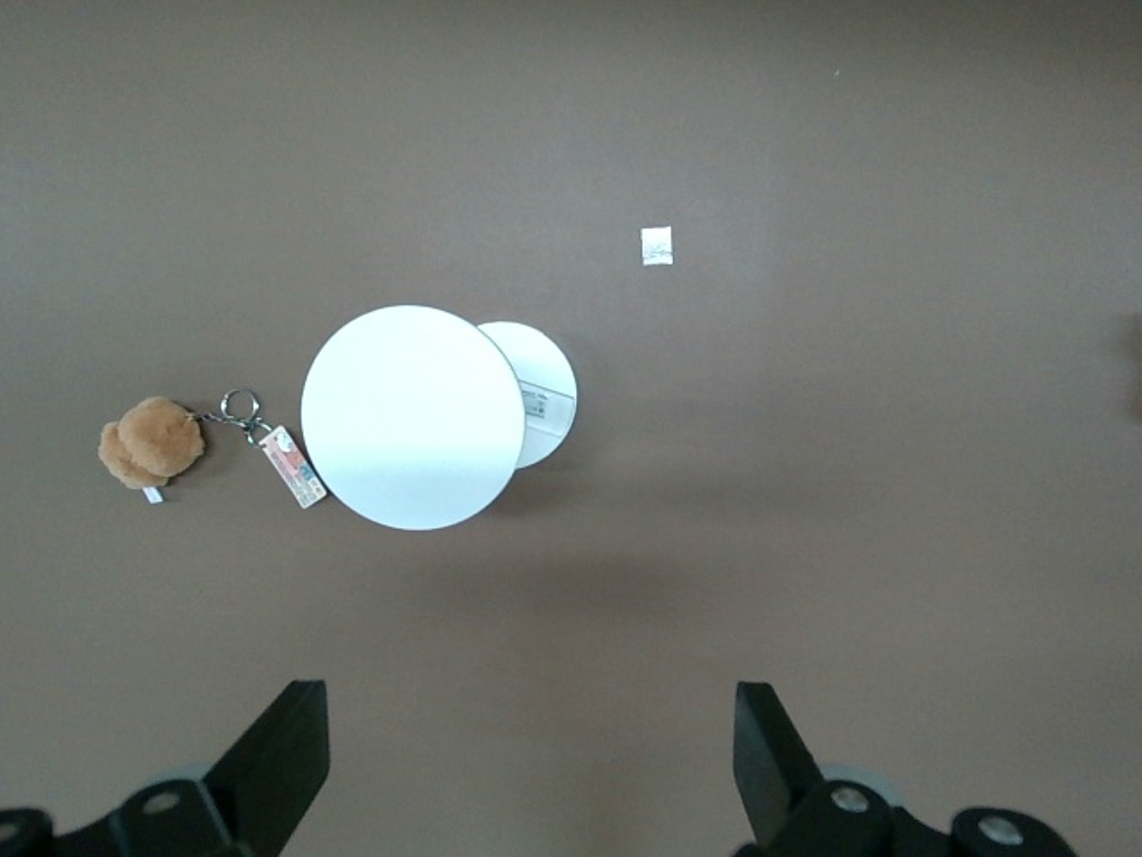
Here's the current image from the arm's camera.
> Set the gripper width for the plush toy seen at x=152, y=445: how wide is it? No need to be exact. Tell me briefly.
roughly 8 centimetres
